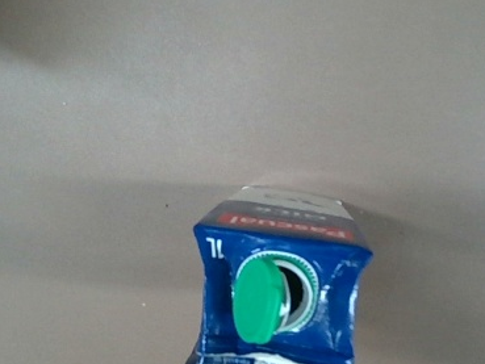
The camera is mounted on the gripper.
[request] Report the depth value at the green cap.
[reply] Close to 0.18 metres.
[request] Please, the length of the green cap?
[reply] About 0.03 metres.
